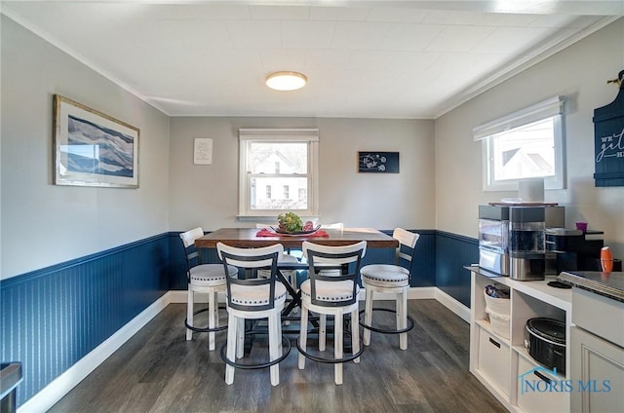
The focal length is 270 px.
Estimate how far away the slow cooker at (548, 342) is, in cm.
151.2
